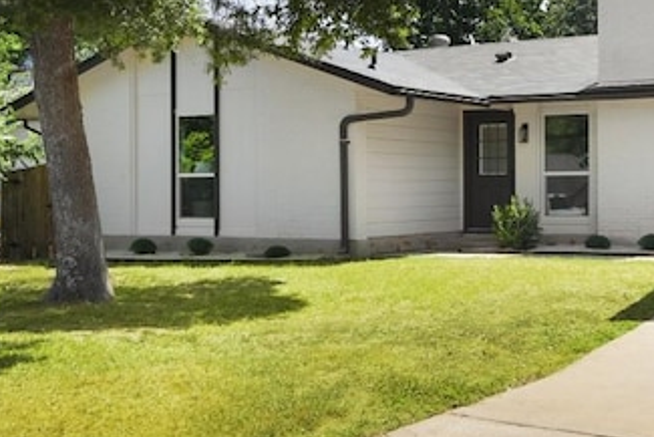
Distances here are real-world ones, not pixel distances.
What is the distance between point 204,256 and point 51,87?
246 inches

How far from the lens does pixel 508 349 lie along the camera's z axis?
753cm

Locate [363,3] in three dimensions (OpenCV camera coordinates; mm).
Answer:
(397, -2349, 10865)

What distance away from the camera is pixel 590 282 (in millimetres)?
11494

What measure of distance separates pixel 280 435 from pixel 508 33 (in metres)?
31.0

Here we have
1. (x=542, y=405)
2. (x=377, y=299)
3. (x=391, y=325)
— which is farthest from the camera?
(x=377, y=299)

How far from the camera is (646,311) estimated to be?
9218mm

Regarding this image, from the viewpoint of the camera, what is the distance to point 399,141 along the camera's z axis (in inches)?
668

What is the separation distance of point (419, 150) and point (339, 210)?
81.0 inches

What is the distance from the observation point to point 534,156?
17176 mm

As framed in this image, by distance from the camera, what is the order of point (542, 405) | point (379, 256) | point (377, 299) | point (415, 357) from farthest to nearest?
point (379, 256)
point (377, 299)
point (415, 357)
point (542, 405)

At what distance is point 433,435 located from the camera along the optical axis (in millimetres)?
5297

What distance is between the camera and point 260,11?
12.6 m

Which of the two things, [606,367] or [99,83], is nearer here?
[606,367]

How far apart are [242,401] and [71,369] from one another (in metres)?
1.78

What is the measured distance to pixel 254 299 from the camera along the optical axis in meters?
11.3

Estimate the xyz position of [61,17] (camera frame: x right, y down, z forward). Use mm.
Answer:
(-2553, -1952, 9945)

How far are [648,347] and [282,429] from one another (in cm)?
336

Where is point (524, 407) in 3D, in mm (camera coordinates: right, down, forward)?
(1153, 1106, 5805)

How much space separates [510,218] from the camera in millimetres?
16393

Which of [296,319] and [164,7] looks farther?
[164,7]

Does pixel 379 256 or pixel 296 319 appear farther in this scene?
pixel 379 256

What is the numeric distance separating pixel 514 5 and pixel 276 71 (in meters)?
18.8
